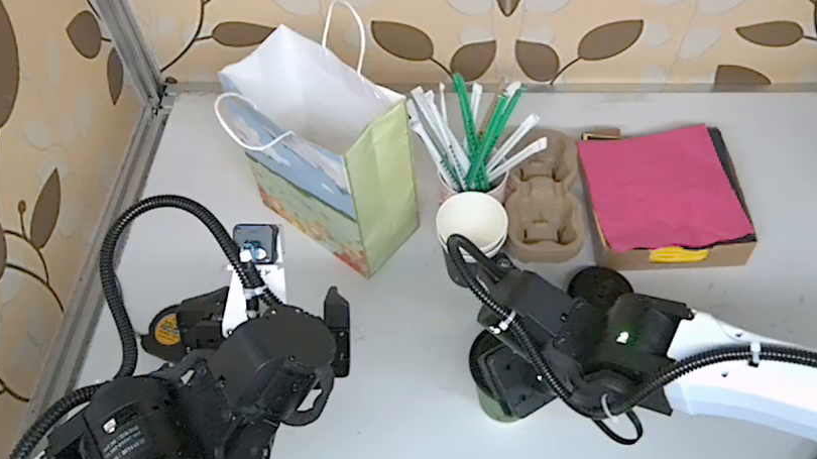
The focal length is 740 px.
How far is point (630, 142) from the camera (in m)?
1.096
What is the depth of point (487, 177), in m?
1.012
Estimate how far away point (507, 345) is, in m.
0.611
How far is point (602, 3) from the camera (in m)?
1.142
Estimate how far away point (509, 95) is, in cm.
94.6
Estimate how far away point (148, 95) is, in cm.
124.8
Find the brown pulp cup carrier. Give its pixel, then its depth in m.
(545, 208), 1.016 m
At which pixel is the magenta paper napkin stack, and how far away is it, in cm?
(671, 188), 104.8 cm
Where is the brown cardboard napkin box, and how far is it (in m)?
(721, 252), 0.993 m
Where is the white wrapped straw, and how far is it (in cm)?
(427, 112), 95.4 cm
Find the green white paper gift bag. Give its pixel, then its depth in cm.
(334, 149), 81.7 cm
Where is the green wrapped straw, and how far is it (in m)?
(477, 149), 0.982 m
